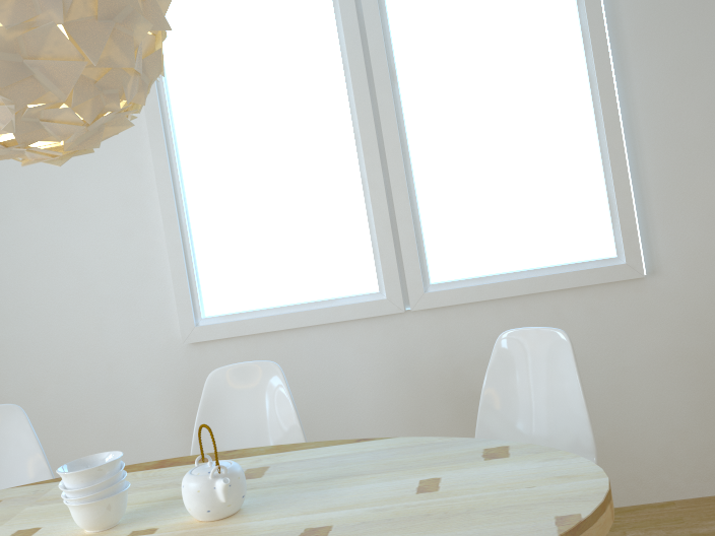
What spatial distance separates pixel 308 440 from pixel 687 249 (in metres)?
1.71

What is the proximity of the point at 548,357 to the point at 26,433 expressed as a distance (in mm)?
1736

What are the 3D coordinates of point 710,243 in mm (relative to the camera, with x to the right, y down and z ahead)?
(1378, -95, 3442)

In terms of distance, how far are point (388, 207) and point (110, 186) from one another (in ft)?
3.86

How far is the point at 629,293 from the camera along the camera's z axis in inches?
138

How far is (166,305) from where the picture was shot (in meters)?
3.82

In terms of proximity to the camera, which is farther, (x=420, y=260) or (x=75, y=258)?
(x=75, y=258)

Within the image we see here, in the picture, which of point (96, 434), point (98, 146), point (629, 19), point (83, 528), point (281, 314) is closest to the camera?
point (98, 146)

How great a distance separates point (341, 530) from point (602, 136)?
2080mm

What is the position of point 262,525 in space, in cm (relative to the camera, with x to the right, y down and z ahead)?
(-21, 56, 205)

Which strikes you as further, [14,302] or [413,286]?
[14,302]

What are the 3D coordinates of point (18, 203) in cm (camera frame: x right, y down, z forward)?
(-142, -28, 387)

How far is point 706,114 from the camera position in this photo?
339 centimetres

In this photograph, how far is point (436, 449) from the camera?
2.36 meters

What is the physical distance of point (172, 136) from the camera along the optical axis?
12.2 feet

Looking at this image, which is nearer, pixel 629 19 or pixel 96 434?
pixel 629 19

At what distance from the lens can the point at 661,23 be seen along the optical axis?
337 cm

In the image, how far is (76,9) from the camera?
5.76 feet

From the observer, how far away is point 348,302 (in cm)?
367

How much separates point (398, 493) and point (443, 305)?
1.57m

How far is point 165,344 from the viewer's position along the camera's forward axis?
384 cm

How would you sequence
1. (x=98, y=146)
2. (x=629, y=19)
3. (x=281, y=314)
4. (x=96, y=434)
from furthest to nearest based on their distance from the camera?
1. (x=96, y=434)
2. (x=281, y=314)
3. (x=629, y=19)
4. (x=98, y=146)

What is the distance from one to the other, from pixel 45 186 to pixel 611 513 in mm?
2822
